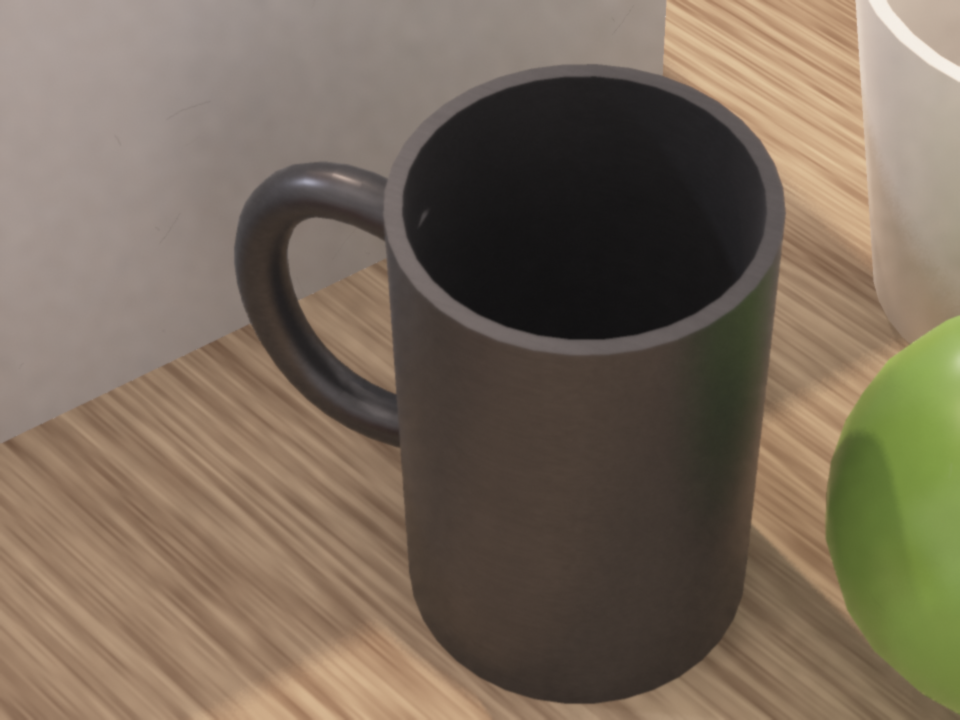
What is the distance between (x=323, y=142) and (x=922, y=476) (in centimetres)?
14.8

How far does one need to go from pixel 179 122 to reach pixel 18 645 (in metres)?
0.104

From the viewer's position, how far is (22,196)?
453 millimetres

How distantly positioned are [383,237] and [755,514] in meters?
0.107

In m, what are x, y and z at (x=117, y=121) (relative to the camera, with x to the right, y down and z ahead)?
(-0.068, -0.044, 0.454)

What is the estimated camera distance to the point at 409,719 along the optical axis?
45.2cm

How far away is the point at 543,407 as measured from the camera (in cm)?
38.7

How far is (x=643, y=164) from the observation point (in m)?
0.429

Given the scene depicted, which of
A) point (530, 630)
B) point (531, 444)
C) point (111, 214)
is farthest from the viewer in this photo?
point (111, 214)

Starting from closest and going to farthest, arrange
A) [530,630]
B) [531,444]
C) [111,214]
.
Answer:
[531,444] → [530,630] → [111,214]

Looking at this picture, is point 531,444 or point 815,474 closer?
point 531,444

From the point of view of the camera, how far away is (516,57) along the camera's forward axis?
506 mm

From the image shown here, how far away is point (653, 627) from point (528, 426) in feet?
0.210

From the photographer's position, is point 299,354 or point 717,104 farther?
point 299,354

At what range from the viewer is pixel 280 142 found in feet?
1.584

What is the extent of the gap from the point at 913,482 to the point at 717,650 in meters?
0.067

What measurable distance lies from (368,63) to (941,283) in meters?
0.121

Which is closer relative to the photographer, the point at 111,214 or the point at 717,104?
the point at 717,104

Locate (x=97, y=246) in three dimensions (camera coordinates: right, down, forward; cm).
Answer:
(-7.4, -2.2, 47.3)

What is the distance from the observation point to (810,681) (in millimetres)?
455

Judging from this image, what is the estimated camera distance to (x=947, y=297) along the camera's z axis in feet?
1.584

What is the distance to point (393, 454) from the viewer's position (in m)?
0.492

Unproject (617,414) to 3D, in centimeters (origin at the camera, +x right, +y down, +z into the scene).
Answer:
(2.2, 0.9, 38.8)
